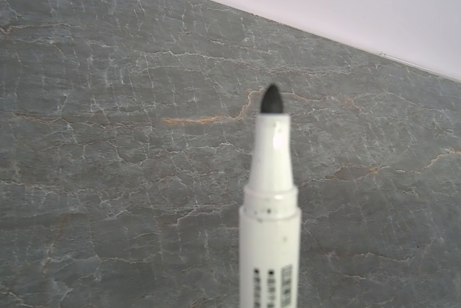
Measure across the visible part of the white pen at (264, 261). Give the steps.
Physical size ≈ 1.3 cm
Edges: (239, 261), (298, 261)
Size in pixels = 298 − 239 = 59 px
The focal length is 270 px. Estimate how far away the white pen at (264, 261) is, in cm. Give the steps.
Distance from the camera = focal length × physical size ÷ size in pixels = 270 × 1.3 ÷ 59 = 5.9 cm
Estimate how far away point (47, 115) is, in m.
0.22
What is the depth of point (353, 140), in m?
0.33
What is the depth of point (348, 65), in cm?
38.9
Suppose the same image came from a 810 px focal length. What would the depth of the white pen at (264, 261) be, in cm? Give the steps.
Distance from the camera = focal length × physical size ÷ size in pixels = 810 × 1.3 ÷ 59 = 17.8 cm
